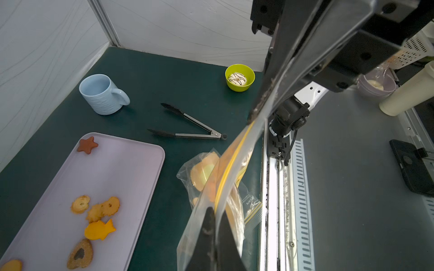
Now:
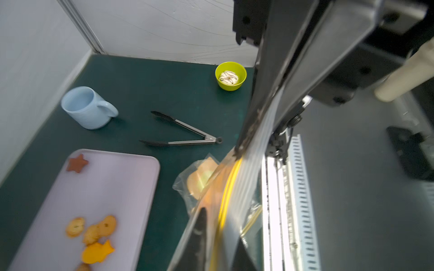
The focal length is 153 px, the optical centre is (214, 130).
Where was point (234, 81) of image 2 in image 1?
[242, 83]
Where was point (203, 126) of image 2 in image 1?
[209, 122]
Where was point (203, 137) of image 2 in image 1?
[209, 133]
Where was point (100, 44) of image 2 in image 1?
[118, 37]
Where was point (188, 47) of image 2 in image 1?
[200, 47]
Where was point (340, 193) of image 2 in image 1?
[339, 198]
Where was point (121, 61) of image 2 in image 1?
[136, 55]
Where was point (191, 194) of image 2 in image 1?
[194, 184]
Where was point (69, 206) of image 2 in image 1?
[77, 185]
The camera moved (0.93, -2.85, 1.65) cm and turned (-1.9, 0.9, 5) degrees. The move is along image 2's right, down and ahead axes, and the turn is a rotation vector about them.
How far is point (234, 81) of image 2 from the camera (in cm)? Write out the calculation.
Same point in image 1: (242, 83)
Lens distortion: small
Corrected for the turn = (242, 83) rotated by (1.9, -0.9, -5) degrees = (235, 75)
Parallax in y = 75 - 81 = -6 px, too small to triangulate
Depth: about 54.7 cm
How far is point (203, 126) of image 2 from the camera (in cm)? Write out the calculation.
Same point in image 1: (209, 122)
Lens distortion: small
Corrected for the turn = (209, 122) rotated by (1.9, -0.9, -5) degrees = (206, 117)
Parallax in y = 117 - 126 = -9 px, too small to triangulate
Depth: about 50.2 cm
